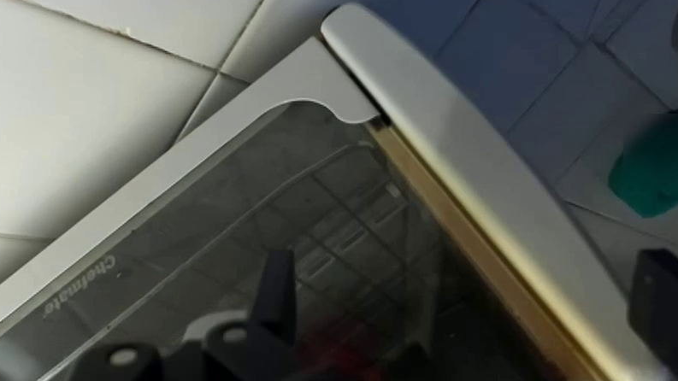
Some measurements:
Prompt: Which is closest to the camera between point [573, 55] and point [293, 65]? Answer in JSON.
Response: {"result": "point [293, 65]"}

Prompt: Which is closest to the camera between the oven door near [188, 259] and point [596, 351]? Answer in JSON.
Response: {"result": "point [596, 351]"}

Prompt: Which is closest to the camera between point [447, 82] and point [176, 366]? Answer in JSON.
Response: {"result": "point [176, 366]"}

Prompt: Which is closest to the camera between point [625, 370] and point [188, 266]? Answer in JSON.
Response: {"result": "point [625, 370]"}

